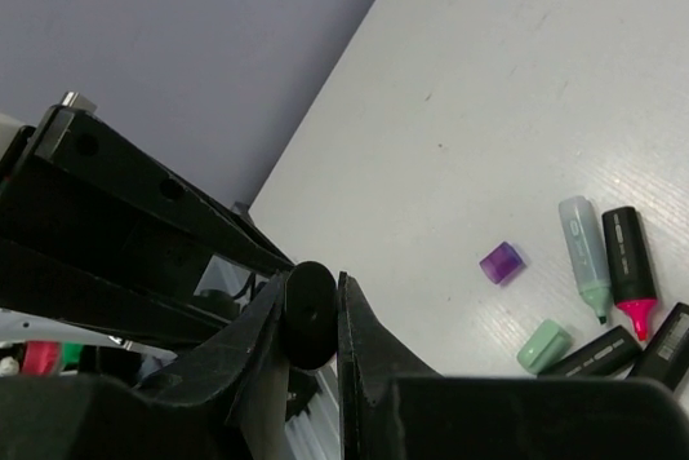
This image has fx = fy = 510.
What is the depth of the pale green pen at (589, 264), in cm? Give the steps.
Actual span ≈ 10.2 cm
Endpoints: (573, 197), (604, 322)
Apparent span = √((604 - 573)² + (322 - 197)²) = 129 px
Depth = focal length × actual span / apparent span = 510 × 10.2 / 129 = 40.3 cm
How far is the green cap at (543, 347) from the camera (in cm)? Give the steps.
Actual span ≈ 4.2 cm
Endpoints: (524, 367), (562, 328)
Apparent span = √((562 - 524)² + (367 - 328)²) = 54 px
Depth = focal length × actual span / apparent span = 510 × 4.2 / 54 = 39.7 cm
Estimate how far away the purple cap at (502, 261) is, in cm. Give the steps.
Actual span ≈ 3.2 cm
Endpoints: (486, 275), (515, 251)
Apparent span = √((515 - 486)² + (275 - 251)²) = 38 px
Depth = focal length × actual span / apparent span = 510 × 3.2 / 38 = 42.9 cm
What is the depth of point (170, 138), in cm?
76.7
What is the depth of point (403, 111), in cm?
61.8
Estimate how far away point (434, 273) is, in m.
0.514
